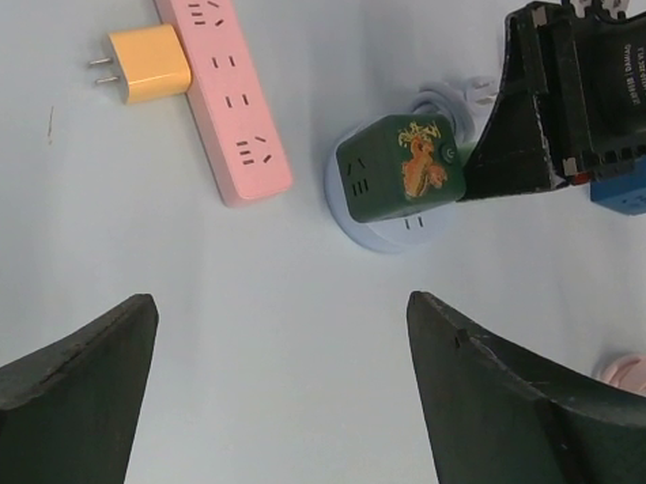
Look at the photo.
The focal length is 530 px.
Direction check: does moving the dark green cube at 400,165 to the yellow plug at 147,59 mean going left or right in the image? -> Left.
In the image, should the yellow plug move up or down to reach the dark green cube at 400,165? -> Down.
